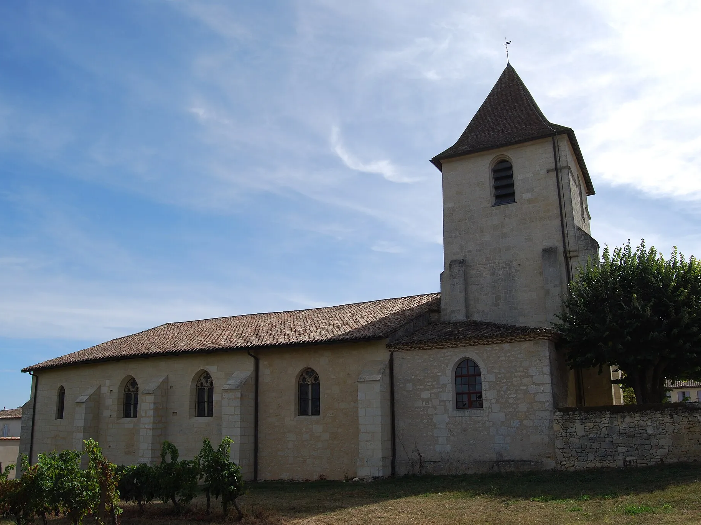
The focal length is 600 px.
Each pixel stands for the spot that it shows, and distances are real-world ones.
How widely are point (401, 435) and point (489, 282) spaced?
6564mm

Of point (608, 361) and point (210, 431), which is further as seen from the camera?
point (210, 431)

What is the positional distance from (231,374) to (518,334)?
1100cm

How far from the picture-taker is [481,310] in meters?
21.9

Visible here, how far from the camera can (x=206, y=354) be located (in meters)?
23.6

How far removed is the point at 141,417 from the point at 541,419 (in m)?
15.3

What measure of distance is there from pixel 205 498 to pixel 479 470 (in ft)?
26.4

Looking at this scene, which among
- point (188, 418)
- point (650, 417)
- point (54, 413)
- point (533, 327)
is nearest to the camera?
point (650, 417)

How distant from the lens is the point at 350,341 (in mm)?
20679

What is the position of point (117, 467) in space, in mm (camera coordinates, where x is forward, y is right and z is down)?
(14245, -5477, 4838)

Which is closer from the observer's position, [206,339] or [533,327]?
[533,327]

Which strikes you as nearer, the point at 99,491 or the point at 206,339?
the point at 99,491

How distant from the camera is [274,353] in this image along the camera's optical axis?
22.4 m

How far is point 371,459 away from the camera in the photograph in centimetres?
1882

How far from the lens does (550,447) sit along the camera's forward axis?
17.3 m

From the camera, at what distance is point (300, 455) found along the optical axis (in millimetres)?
20881

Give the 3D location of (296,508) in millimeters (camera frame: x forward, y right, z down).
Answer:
(14704, -1326, 6041)

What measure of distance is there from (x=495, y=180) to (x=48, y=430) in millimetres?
22832

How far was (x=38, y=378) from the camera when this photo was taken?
29255 mm

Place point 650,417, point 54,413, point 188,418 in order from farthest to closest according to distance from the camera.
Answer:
point 54,413
point 188,418
point 650,417

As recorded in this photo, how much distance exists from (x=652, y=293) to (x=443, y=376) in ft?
22.5

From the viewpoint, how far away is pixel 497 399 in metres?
18.4

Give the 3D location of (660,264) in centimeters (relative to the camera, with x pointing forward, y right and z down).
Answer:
(1830, 962, 5)
